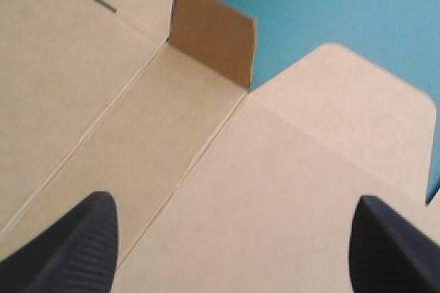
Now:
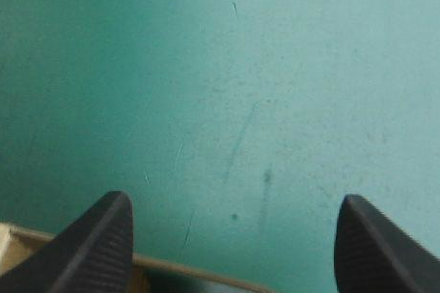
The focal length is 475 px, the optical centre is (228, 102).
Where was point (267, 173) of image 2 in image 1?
hidden
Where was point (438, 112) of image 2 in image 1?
out of view
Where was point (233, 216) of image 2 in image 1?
hidden
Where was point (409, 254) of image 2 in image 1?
on the gripper
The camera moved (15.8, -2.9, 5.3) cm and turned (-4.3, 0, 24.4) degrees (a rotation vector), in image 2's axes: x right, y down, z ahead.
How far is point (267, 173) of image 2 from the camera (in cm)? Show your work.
In image 1: hidden, so can't triangulate
Depth ~ 36.2 cm
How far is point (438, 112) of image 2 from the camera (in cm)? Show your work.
In image 1: out of view, so can't triangulate
Depth ~ 35.7 cm
